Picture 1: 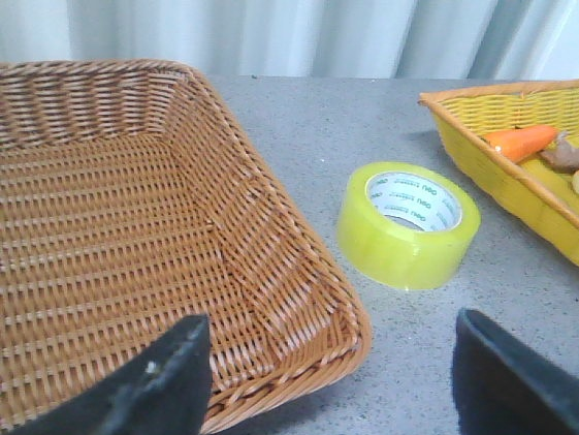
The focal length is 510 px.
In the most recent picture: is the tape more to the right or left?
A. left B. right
B
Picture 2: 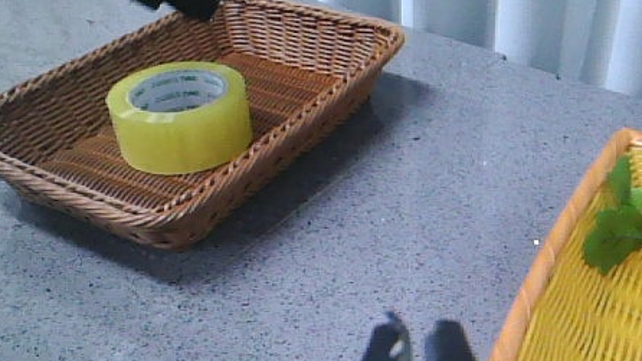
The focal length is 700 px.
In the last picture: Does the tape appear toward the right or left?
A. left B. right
A
